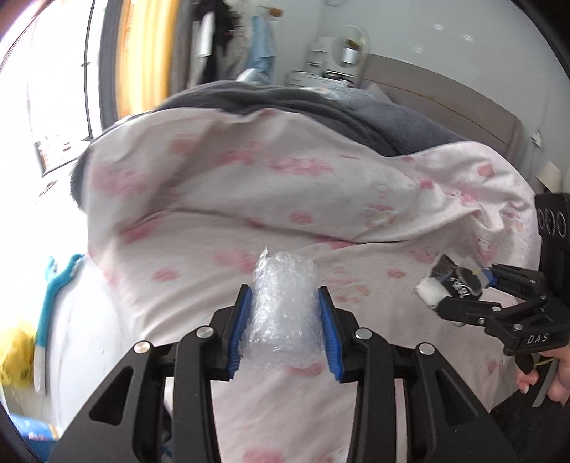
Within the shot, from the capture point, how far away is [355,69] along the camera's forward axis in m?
1.637

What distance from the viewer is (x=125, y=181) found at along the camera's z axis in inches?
7.51

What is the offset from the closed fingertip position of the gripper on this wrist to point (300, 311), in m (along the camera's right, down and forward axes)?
(0.008, -0.002, -0.038)

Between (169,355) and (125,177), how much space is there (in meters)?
0.211

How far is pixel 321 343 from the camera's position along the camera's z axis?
0.302 feet

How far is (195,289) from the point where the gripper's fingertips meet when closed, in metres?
0.105

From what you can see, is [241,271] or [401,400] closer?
[401,400]

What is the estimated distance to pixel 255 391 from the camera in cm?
13.1

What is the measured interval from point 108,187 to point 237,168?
6.27 inches

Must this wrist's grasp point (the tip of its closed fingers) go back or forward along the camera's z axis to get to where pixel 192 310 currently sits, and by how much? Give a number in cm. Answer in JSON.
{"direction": "forward", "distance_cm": 4.6}

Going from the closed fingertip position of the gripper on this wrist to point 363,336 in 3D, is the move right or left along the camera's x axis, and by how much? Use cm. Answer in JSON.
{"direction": "right", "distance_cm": 3.0}

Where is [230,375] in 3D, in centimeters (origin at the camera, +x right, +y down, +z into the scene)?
(-1.8, 4.8, 6.3)

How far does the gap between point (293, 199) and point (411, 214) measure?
0.554 ft

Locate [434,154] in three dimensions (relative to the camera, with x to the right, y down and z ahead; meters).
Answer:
(0.242, -0.132, 0.273)

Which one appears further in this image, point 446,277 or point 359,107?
point 359,107

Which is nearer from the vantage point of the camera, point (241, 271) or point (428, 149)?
point (241, 271)

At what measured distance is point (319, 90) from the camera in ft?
2.545

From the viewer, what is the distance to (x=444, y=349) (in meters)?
0.159

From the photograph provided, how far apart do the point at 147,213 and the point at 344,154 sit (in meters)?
0.288

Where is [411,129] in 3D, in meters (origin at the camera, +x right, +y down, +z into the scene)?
(0.217, -0.183, 0.294)

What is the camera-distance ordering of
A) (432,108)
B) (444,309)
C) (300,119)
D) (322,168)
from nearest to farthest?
(444,309)
(322,168)
(300,119)
(432,108)

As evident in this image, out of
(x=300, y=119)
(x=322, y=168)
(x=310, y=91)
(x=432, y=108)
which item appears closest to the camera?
(x=322, y=168)

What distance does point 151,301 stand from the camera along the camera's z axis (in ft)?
0.594

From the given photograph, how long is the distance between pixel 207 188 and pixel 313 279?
7.64 inches

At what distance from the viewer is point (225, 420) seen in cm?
11.4

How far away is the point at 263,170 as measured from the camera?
0.261 m

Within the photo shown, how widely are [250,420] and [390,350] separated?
121 millimetres
